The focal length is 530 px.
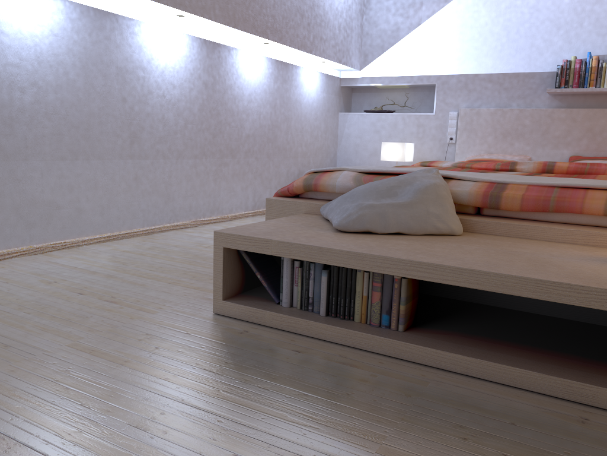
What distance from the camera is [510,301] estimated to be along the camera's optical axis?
6.29 feet

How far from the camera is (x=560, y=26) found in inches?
175

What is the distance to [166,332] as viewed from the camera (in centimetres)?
171

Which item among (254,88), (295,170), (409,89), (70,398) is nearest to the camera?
(70,398)

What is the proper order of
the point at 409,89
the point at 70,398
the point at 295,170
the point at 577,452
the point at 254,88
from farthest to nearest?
1. the point at 409,89
2. the point at 295,170
3. the point at 254,88
4. the point at 70,398
5. the point at 577,452

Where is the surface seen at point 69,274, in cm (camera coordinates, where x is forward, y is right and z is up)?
(237, -106, -21)

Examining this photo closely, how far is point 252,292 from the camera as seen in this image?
200 cm

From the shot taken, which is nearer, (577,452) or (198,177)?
(577,452)

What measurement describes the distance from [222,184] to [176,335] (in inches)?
95.7

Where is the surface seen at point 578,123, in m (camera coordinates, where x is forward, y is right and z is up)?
(4.38, 2.29, 0.87)

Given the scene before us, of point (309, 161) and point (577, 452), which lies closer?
point (577, 452)

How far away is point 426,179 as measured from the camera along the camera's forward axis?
2.09 metres

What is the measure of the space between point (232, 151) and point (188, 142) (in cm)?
50

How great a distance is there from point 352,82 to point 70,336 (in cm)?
441

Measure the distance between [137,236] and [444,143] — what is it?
3.09 meters

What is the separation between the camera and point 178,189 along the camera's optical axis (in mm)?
3605

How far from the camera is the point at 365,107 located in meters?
5.73

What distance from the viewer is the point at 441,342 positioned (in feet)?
5.11

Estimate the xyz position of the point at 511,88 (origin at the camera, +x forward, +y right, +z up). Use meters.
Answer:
(4.70, 1.86, 1.25)

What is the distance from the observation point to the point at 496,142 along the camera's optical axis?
4.72 meters

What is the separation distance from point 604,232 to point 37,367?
1.85 m

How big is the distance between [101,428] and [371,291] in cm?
88

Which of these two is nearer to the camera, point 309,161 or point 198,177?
point 198,177
